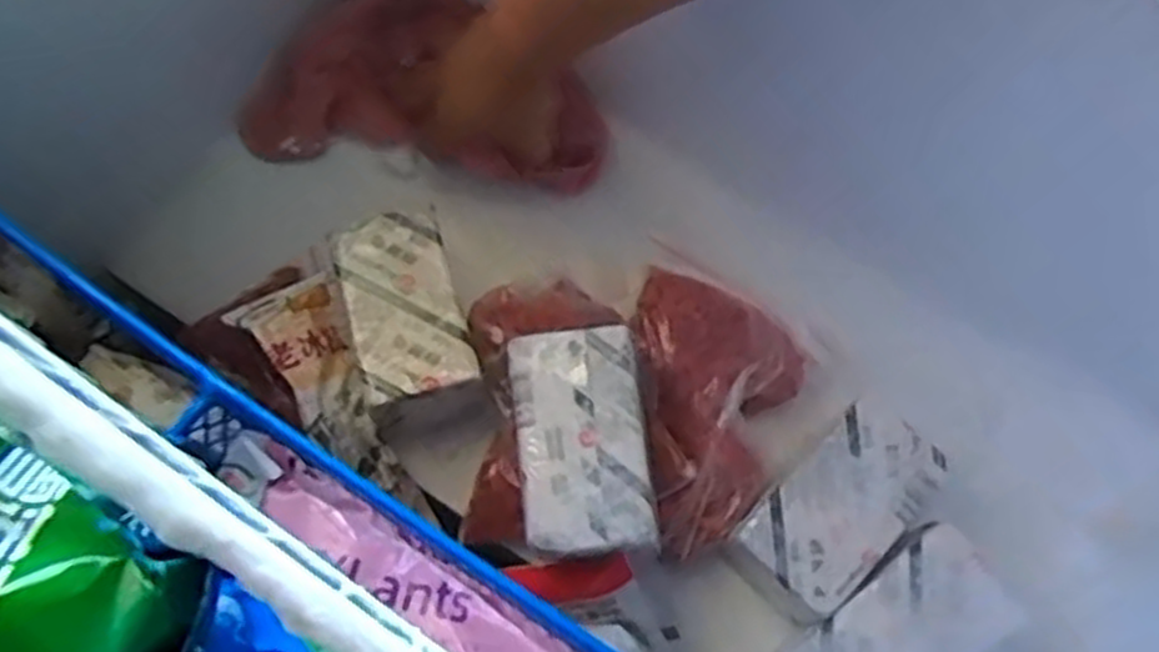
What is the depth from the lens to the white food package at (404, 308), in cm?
54.3
